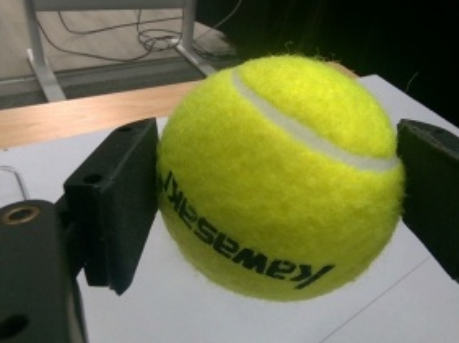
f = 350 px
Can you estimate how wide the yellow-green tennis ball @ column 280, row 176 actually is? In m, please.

0.066 m

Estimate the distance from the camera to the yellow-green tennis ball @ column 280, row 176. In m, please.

0.081 m

